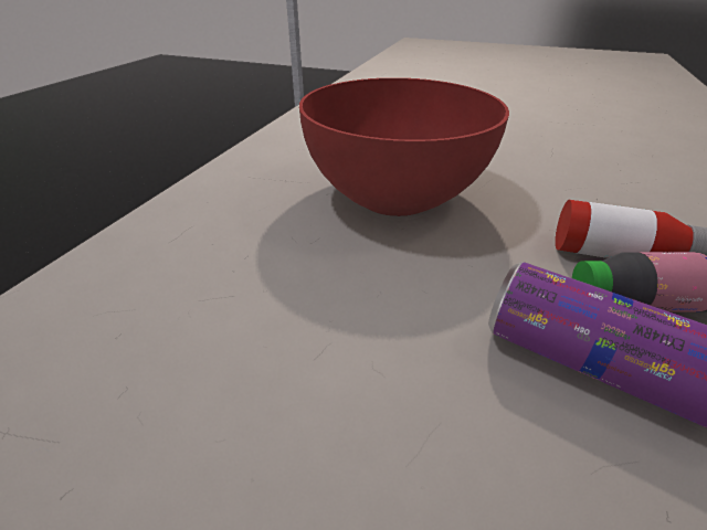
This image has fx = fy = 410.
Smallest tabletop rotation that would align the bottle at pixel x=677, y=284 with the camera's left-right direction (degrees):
0
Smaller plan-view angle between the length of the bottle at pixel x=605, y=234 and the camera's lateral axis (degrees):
17
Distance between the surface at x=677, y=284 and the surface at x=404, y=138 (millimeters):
306
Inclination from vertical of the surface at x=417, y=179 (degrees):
16
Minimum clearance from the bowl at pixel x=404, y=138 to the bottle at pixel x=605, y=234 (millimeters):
75
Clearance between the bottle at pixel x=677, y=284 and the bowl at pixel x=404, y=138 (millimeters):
111
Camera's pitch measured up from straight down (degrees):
52
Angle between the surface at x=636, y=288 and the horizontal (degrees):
67
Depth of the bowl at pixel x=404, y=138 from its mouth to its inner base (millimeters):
97
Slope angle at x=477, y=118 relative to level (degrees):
80
